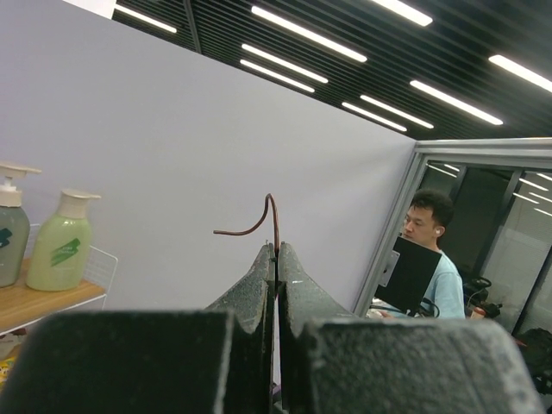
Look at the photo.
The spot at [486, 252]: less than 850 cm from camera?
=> yes
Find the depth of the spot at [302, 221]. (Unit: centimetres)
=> 80.5 cm
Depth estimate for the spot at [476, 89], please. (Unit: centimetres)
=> 312.8 cm
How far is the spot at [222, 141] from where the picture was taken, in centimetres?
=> 74.1 cm
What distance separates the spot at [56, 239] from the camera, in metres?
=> 0.578 m
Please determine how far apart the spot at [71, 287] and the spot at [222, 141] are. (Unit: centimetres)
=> 40.9 cm
